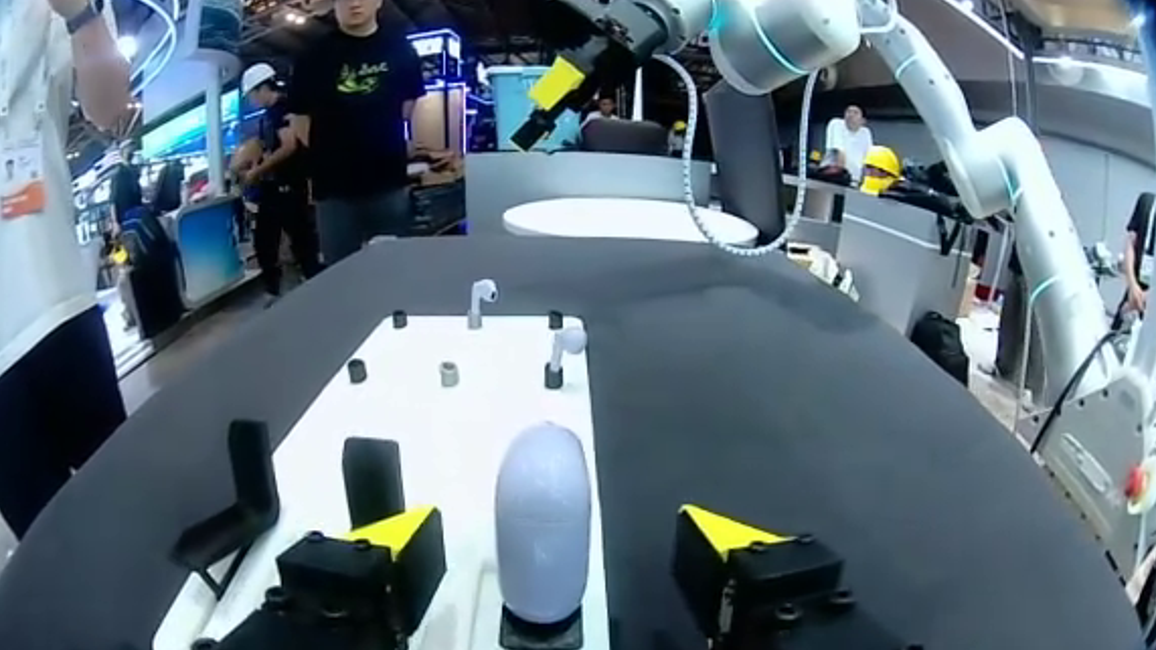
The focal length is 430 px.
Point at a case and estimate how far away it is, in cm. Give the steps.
Position in the image: (543, 507)
Edges: (494, 523), (590, 523)
Size in the image = 590 - 494 = 96 px
Real size ≈ 2.2 cm
Depth = focal length × real size / size in the image = 430 × 2.2 / 96 = 9.9 cm
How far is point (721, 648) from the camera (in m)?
0.070
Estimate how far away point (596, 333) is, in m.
0.320
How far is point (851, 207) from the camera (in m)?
1.701
